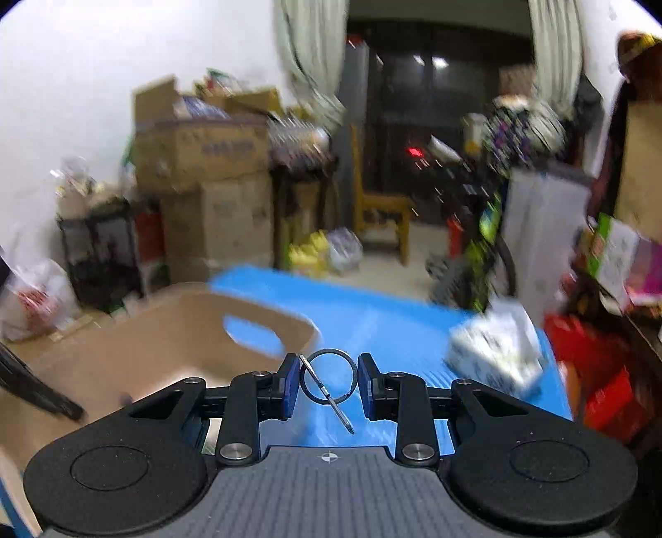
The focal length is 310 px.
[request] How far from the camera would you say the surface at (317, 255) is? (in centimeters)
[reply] 162.2 cm
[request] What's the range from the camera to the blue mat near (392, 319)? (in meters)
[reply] 0.534 m
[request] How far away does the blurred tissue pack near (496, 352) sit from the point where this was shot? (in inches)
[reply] 14.0 in
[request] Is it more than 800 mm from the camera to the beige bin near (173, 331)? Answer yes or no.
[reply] No
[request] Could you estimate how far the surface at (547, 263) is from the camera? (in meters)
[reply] 1.140 m
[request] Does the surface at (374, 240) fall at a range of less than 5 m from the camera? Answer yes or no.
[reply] Yes
